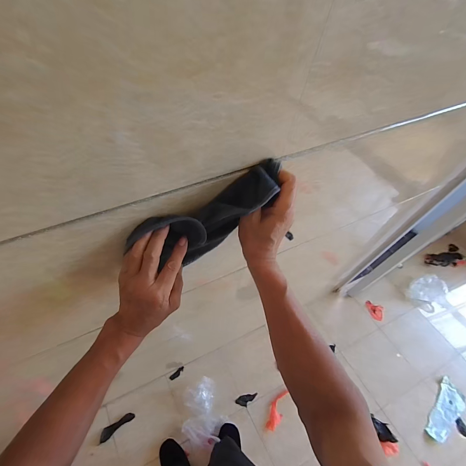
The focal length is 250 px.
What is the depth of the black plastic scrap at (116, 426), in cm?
107.0
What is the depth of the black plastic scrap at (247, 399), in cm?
117.8
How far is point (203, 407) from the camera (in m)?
1.08
